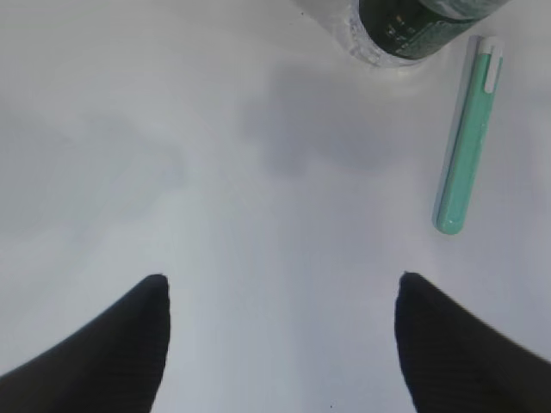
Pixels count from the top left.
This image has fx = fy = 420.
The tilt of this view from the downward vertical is 7°.
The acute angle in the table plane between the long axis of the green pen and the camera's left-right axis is 77°.
